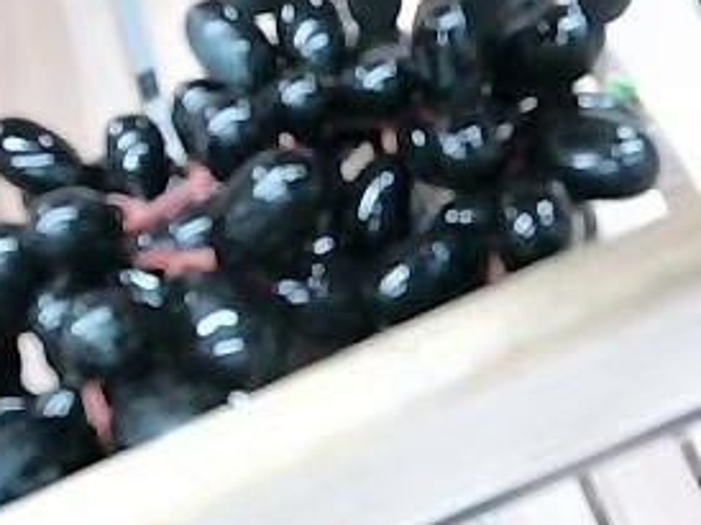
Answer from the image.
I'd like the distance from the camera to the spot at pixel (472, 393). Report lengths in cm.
About 11.5 centimeters
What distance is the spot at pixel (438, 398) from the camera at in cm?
About 11.5 centimeters
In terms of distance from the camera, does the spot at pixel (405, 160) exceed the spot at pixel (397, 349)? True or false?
True
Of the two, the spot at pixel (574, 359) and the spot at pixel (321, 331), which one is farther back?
The spot at pixel (321, 331)
